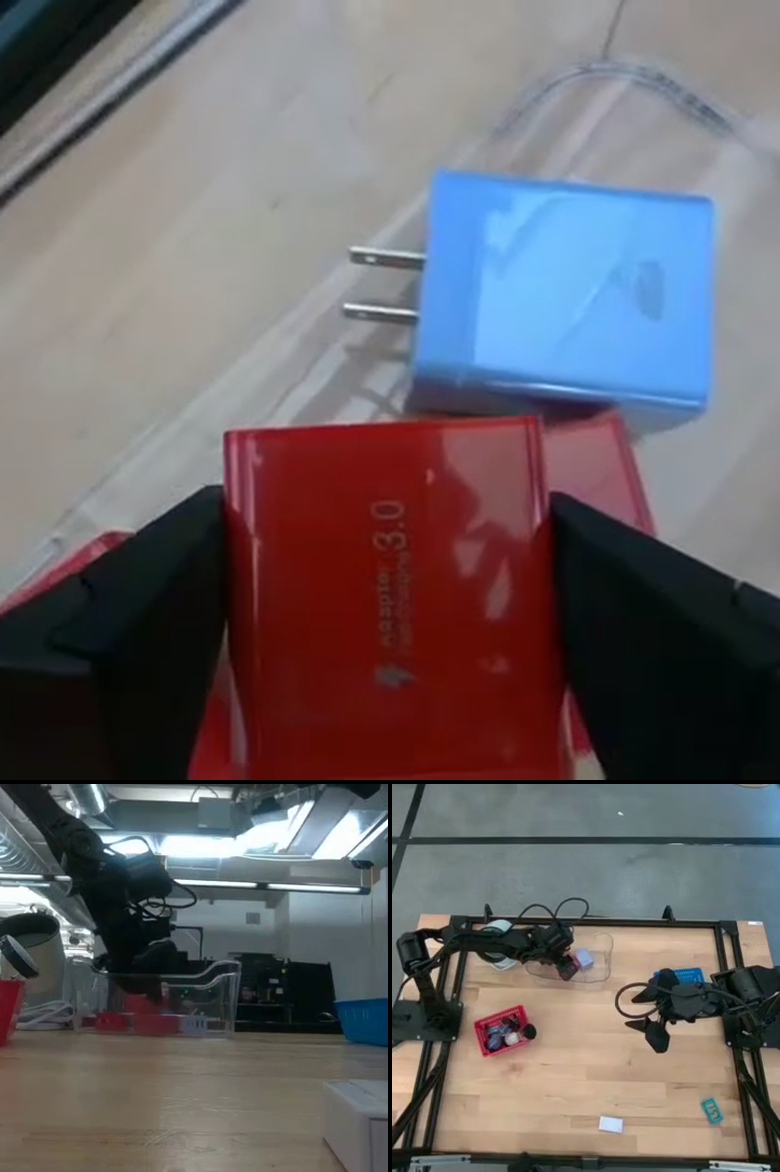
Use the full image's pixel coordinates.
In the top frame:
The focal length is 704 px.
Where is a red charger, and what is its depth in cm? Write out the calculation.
Location: (391, 586)
Edges: (229, 600), (554, 598)
Apparent span = sqrt((554 - 229)**2 + (600 - 598)**2) = 325 px
True span ~ 4.3 cm
Distance from the camera = focal length * true span / apparent span = 704 * 4.3 / 325 = 9.3 cm
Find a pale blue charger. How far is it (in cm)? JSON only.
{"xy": [557, 293], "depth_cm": 13.6}
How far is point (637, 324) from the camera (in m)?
0.134
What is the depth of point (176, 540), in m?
0.084
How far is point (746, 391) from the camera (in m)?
0.158
